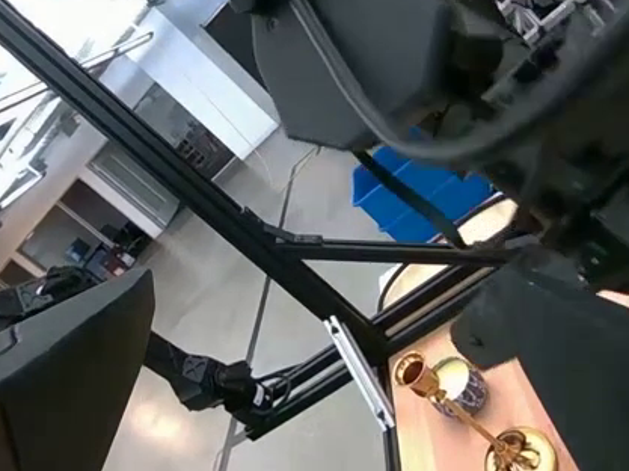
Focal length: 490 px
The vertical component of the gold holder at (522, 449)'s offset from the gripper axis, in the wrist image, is 30.7 centimeters down.
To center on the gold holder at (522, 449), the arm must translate right.
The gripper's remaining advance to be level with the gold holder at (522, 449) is 23.7 centimeters.
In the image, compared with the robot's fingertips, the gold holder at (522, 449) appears lower.
